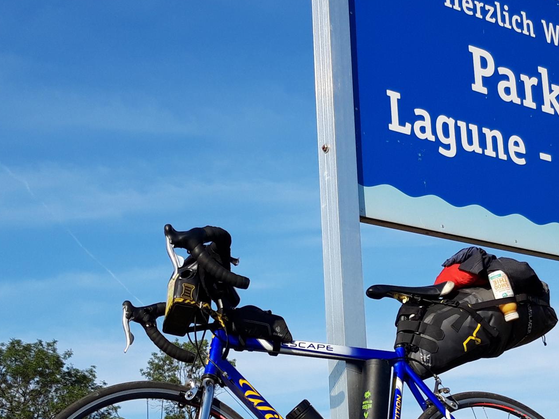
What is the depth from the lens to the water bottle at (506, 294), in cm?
419.5
